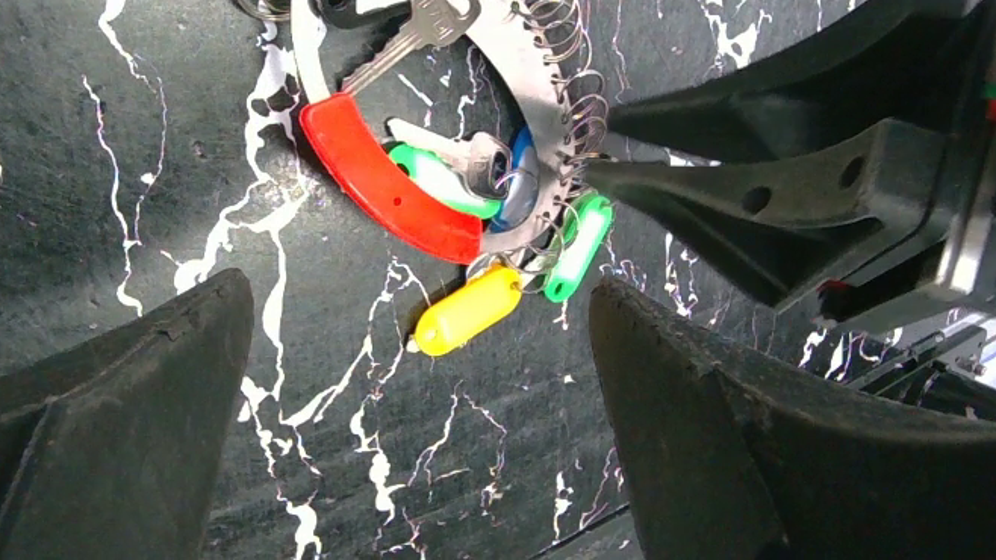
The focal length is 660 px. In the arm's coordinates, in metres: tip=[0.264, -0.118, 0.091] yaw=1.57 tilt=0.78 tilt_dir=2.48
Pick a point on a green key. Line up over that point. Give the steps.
Green key: pixel (420, 162)
Going straight down, the gripper lands at: (299, 200)
Gap right in the image ≈ 0.041 m
Gap up in the image ≈ 0.009 m
Image right, in the arm's axes = (cos(yaw), sin(yaw)) = (cos(1.57), sin(1.57)) = (0.001, 1.000)
Image up, in the arm's axes = (-sin(yaw), cos(yaw)) = (-1.000, 0.001)
Move = gap right × image right + gap up × image up = 0.041 × (0.001, 1.000) + 0.009 × (-1.000, 0.001) = (-0.009, 0.041) m
Target = tip + move = (0.264, -0.118) + (-0.009, 0.041) = (0.255, -0.077) m
Length of the move = √((-0.009)² + 0.041²) = 0.042 m
Lined up to begin with (within 0.02 m)? 0.042 ≥ 0.02, so no
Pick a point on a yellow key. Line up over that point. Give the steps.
Yellow key: pixel (482, 301)
Going straight down, the gripper lands at: (299, 200)
Gap right in the image ≈ 0.067 m
Gap up in the image ≈ -0.048 m
Image right, in the arm's axes = (cos(yaw), sin(yaw)) = (cos(1.57), sin(1.57)) = (0.001, 1.000)
Image up, in the arm's axes = (-sin(yaw), cos(yaw)) = (-1.000, 0.001)
Move = gap right × image right + gap up × image up = 0.067 × (0.001, 1.000) + (-0.048) × (-1.000, 0.001) = (0.048, 0.067) m
Target = tip + move = (0.264, -0.118) + (0.048, 0.067) = (0.312, -0.051) m
Length of the move = √(0.048² + 0.067²) = 0.082 m
Lined up to begin with (within 0.02 m)? 0.082 ≥ 0.02, so no
